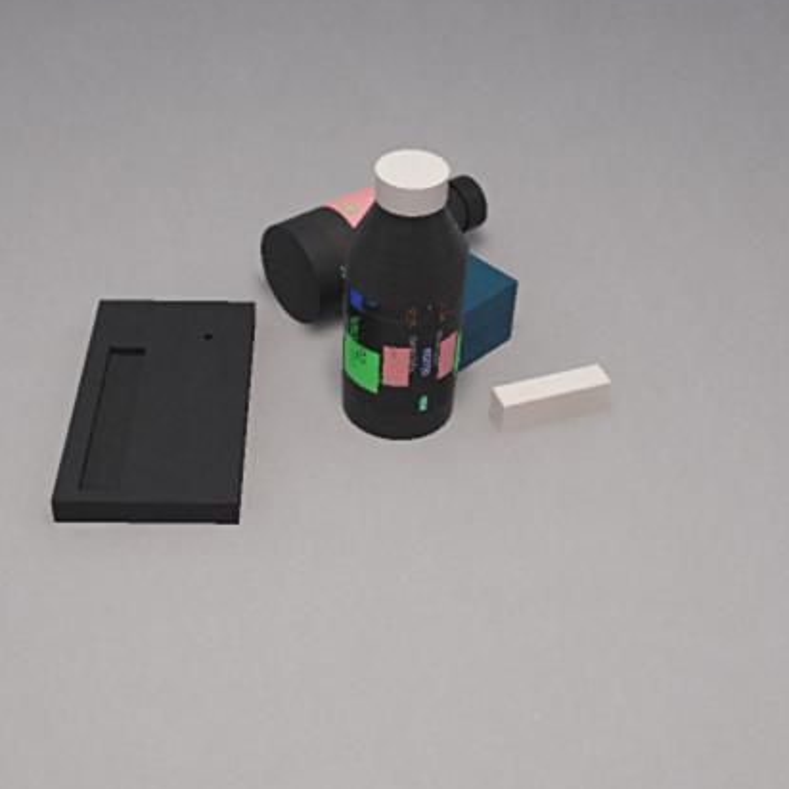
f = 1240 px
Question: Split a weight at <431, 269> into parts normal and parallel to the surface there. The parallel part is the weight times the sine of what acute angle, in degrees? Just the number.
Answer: 62

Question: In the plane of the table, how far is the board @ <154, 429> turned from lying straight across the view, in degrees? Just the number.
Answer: 88

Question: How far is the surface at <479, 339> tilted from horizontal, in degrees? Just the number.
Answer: 90

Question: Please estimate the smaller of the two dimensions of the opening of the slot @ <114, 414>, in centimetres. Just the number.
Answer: 1.8

